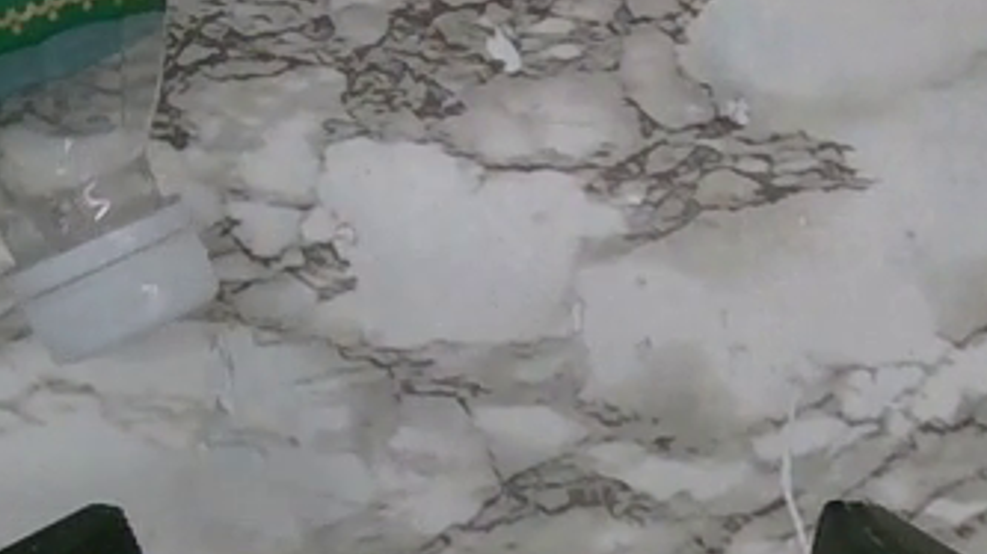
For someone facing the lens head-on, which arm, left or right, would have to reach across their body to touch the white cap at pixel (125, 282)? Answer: Left.
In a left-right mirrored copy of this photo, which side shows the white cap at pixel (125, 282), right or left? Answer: Right.
